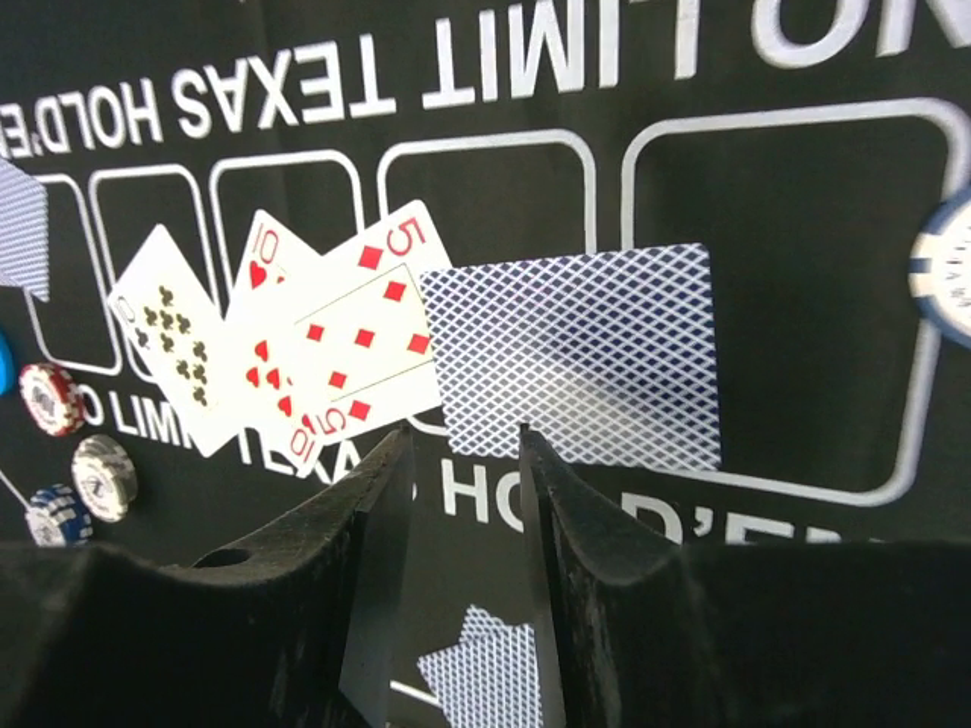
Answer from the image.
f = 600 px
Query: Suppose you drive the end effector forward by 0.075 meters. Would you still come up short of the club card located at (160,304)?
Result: yes
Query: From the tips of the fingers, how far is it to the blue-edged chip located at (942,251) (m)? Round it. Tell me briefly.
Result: About 0.11 meters straight-line.
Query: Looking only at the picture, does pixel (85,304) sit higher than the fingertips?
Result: Yes.
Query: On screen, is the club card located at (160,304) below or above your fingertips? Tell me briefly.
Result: The club card located at (160,304) appears above the fingertips in the photo.
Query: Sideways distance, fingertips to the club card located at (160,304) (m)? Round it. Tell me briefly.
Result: 0.14 meters left, roughly.
